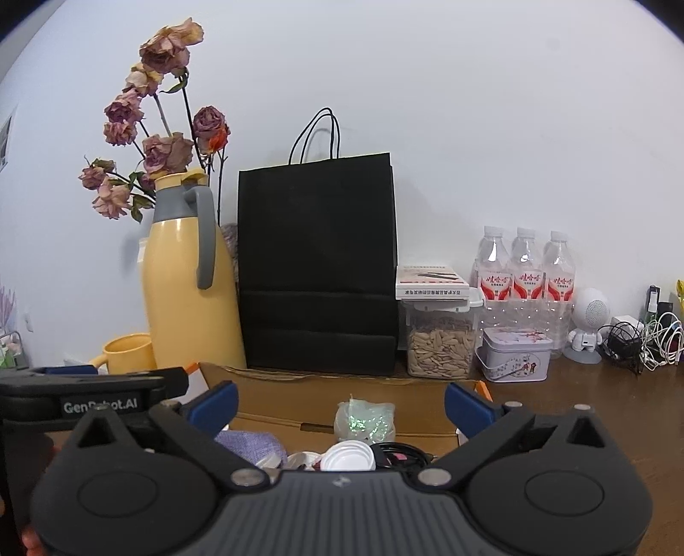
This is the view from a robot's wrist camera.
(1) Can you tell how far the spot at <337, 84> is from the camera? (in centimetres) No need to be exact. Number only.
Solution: 49
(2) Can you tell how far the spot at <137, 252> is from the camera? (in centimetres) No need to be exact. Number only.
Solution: 68
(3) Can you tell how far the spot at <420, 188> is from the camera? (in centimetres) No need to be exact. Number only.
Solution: 52
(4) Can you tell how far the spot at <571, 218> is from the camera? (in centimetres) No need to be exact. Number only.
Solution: 46
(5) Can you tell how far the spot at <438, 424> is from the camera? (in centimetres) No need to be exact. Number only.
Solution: 32
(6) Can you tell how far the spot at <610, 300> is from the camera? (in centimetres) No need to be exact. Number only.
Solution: 47
